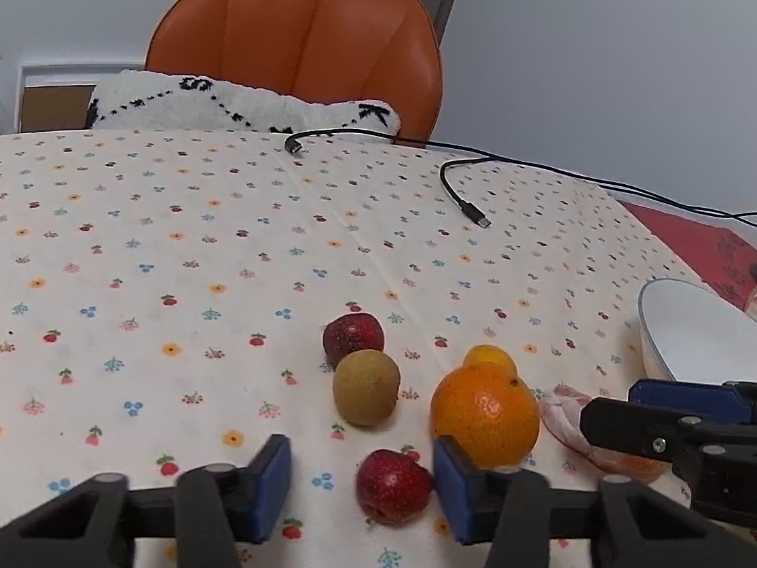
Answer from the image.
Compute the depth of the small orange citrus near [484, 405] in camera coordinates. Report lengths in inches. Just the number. 6.8
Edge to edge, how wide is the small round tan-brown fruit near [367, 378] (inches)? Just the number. 0.9
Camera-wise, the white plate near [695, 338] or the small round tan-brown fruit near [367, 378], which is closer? small round tan-brown fruit
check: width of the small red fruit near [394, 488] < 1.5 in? yes
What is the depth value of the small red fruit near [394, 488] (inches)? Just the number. 6.0
